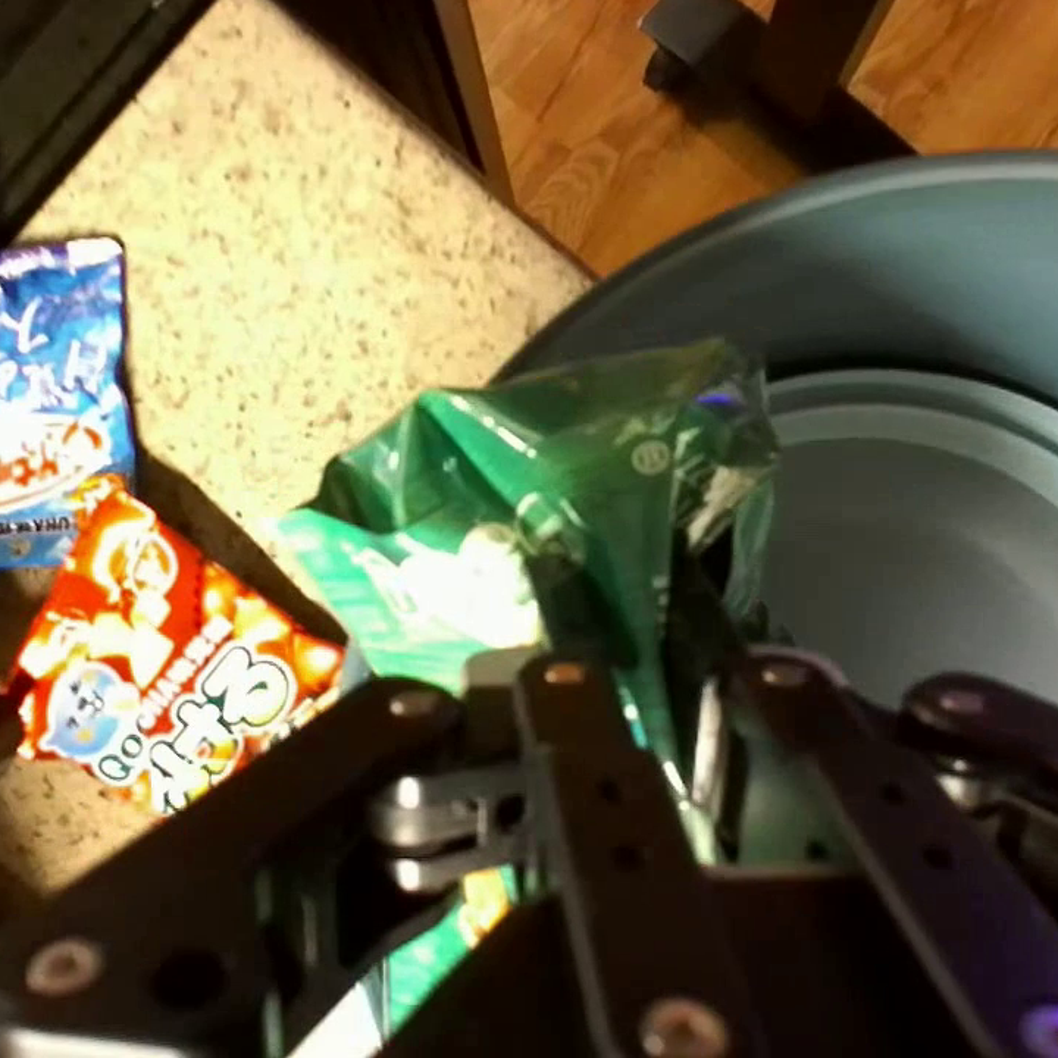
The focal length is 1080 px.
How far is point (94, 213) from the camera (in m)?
0.401
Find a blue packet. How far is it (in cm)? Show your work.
Position in the image: (16, 313)
Edge pixels: (7, 250), (23, 566)
Span in pixels = sqrt((23 - 7)^2 + (566 - 250)^2) = 316 px
Real span ≈ 11.6 cm
Distance from the camera = focal length * real span / span in pixels = 1080 * 11.6 / 316 = 39.6 cm
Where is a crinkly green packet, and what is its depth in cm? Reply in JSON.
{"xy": [540, 475], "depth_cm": 16.2}
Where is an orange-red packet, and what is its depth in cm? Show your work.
Position in the image: (180, 673)
Edge pixels: (90, 769), (233, 576)
Span in pixels = sqrt((233 - 90)^2 + (769 - 576)^2) = 240 px
Real span ≈ 8.5 cm
Distance from the camera = focal length * real span / span in pixels = 1080 * 8.5 / 240 = 38.2 cm
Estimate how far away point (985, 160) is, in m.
0.239
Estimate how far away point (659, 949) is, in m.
0.077
